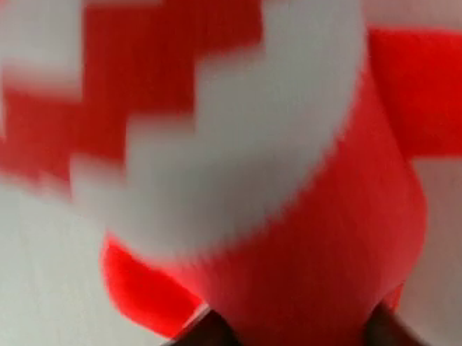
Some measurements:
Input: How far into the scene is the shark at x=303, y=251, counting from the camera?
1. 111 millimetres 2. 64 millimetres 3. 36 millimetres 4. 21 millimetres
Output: 1
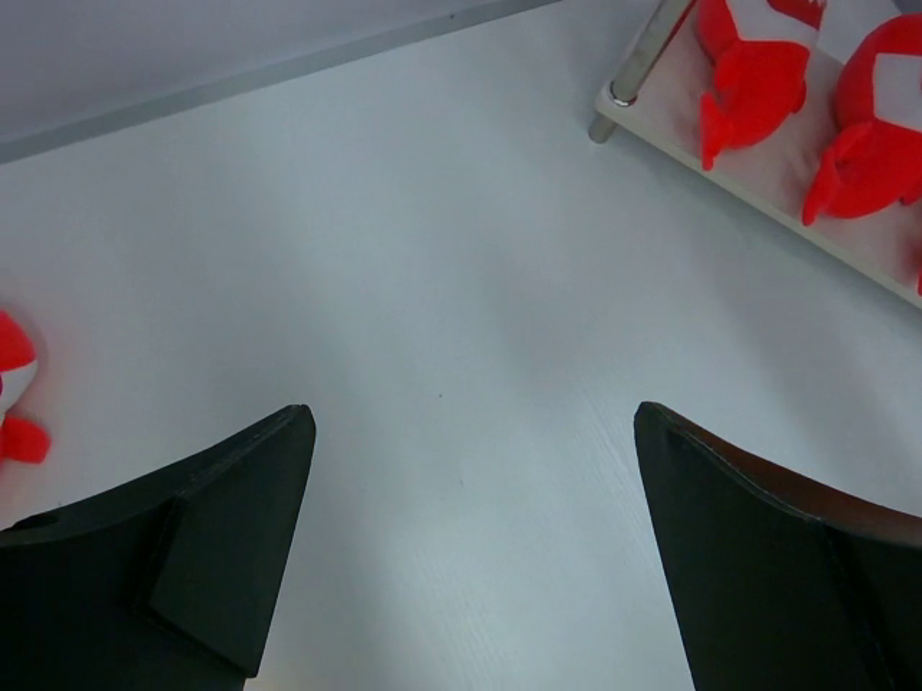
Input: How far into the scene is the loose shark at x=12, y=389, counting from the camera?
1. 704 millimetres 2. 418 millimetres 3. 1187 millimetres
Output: 2
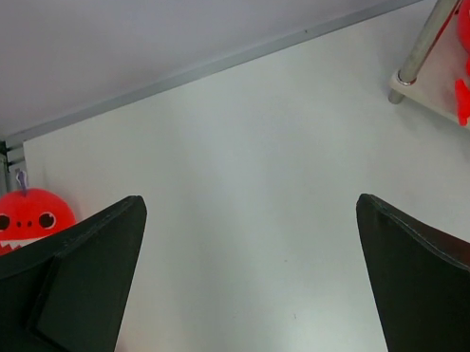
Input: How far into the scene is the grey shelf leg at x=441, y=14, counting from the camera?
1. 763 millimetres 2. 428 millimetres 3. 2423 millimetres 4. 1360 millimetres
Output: 2
